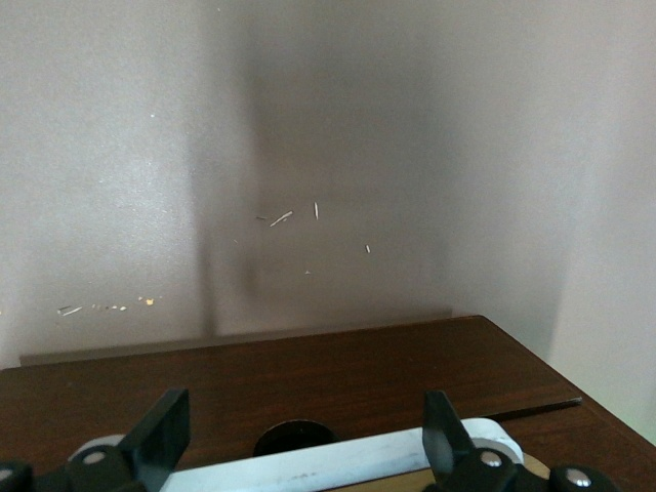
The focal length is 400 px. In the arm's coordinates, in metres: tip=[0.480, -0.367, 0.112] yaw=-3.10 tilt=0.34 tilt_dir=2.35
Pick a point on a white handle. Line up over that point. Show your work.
White handle: pixel (338, 461)
Going straight down, the gripper lands at: (276, 286)
Offset right in the picture ≈ 0.007 m
Offset up in the picture ≈ -0.007 m
Picture right, in the arm's axes = (cos(yaw), sin(yaw)) = (cos(-3.10), sin(-3.10)) = (-0.999, -0.042)
Picture up, in the arm's axes = (-sin(yaw), cos(yaw)) = (0.042, -0.999)
Move = offset right × picture right + offset up × picture up = 0.007 × (-0.999, -0.042) + (-0.007) × (0.042, -0.999) = (-0.007, 0.007) m
Goal = tip + move = (0.480, -0.367) + (-0.007, 0.007) = (0.473, -0.360) m
Distance to move = √((-0.007)² + 0.007²) = 0.010 m
Lined up before moving (within 0.02 m)? 0.010 < 0.02, so yes
